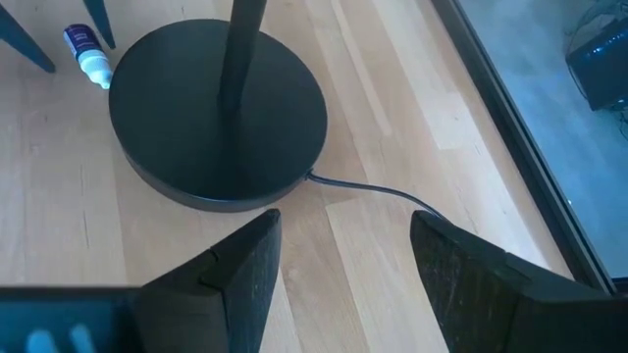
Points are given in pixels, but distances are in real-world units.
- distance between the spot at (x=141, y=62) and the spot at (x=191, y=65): 3.3 cm
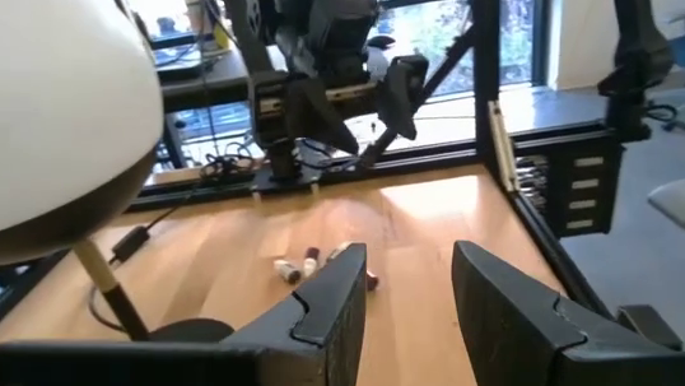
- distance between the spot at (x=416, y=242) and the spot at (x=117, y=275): 44.4 cm
